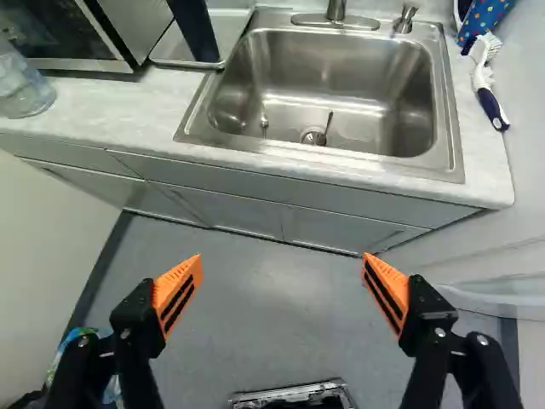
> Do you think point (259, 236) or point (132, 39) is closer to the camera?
Between point (259, 236) and point (132, 39), the one that comes first in depth is point (132, 39).
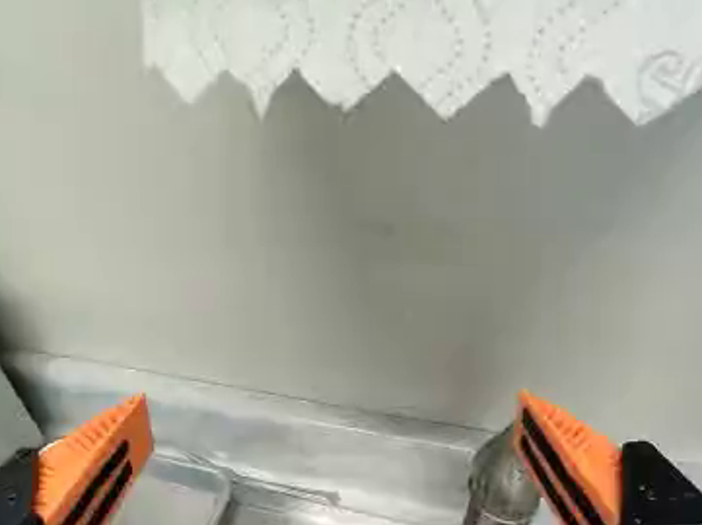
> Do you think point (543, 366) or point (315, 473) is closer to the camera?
Between point (543, 366) and point (315, 473), the one that comes first in depth is point (543, 366).
